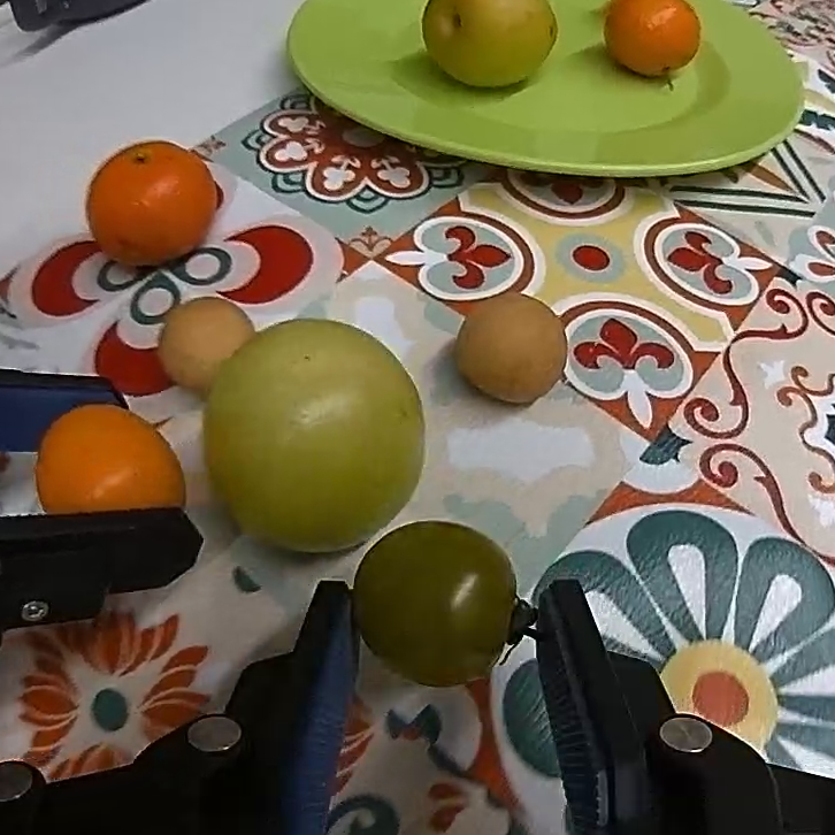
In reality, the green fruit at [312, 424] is 4 centimetres wide.
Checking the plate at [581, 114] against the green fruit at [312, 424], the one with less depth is the green fruit.
